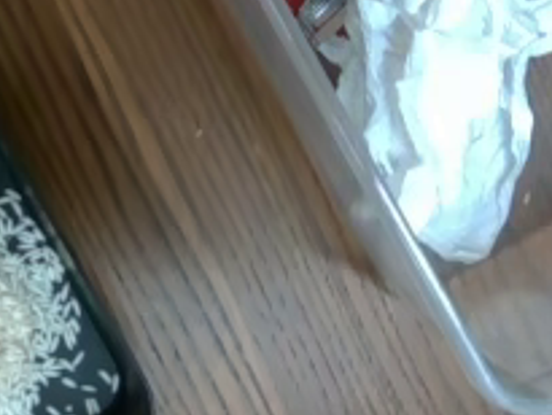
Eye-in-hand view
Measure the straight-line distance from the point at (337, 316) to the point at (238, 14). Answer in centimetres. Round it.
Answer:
Best guess: 12 centimetres.
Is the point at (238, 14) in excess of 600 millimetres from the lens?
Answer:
no
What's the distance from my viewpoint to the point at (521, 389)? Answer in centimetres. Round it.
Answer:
It's roughly 25 centimetres from the lens.
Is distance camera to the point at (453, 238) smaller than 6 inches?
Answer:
no
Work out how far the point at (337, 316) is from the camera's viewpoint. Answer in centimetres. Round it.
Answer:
33 centimetres, roughly.
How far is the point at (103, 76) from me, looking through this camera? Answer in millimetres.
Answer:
Roughly 304 millimetres.
